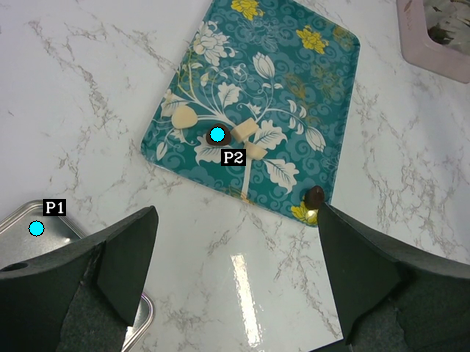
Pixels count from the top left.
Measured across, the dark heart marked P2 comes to 3.3 centimetres.
